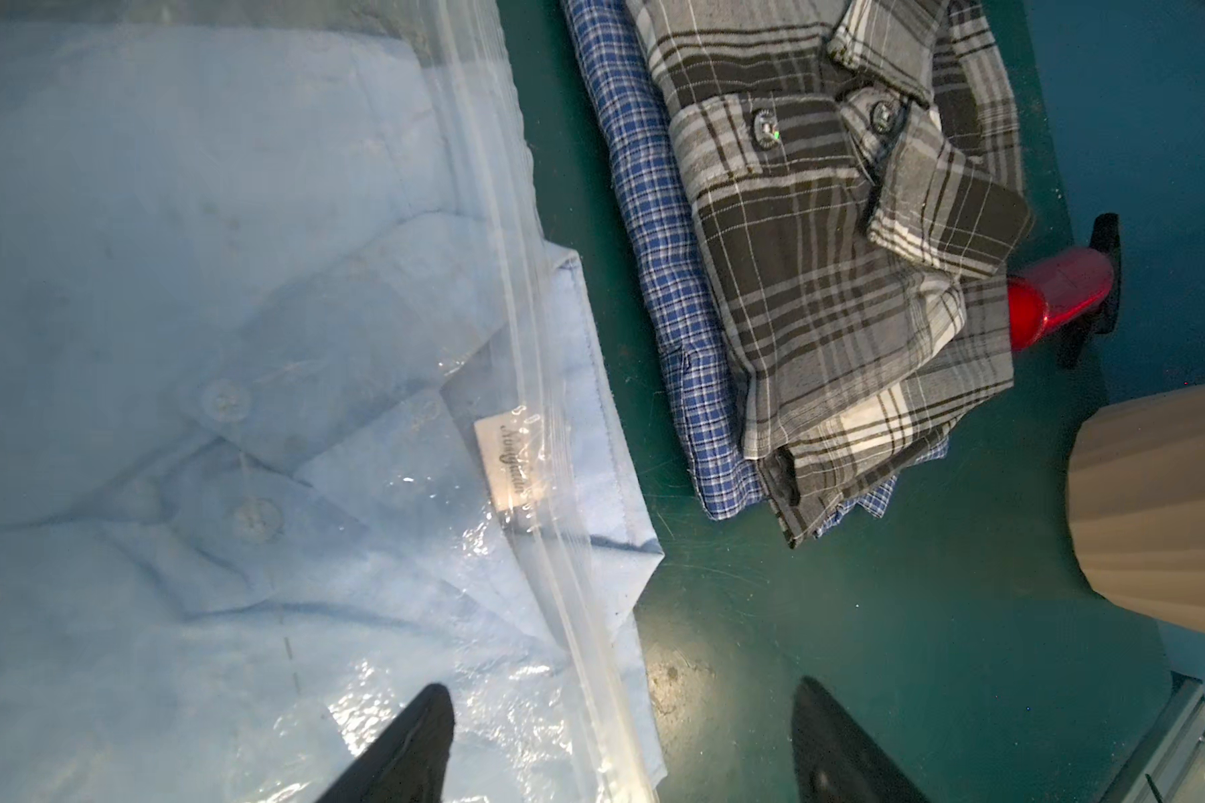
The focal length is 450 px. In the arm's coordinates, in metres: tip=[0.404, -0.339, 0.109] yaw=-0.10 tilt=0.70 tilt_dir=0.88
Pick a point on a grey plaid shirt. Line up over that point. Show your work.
Grey plaid shirt: at (843, 110)
Where the gripper would land: (537, 576)
Gap right in the image ≈ 0.124 m
Gap up in the image ≈ 0.179 m
Image right, in the arm's axes = (cos(yaw), sin(yaw)) = (cos(-0.10), sin(-0.10)) = (0.995, -0.100)
Image up, in the arm's axes = (-sin(yaw), cos(yaw)) = (0.100, 0.995)
Move = gap right × image right + gap up × image up = 0.124 × (0.995, -0.100) + 0.179 × (0.100, 0.995) = (0.141, 0.166) m
Target = tip + move = (0.404, -0.339) + (0.141, 0.166) = (0.545, -0.173) m
Length of the move = √(0.141² + 0.166²) = 0.218 m
Lined up before moving (within 0.02 m)? 0.218 ≥ 0.02, so no
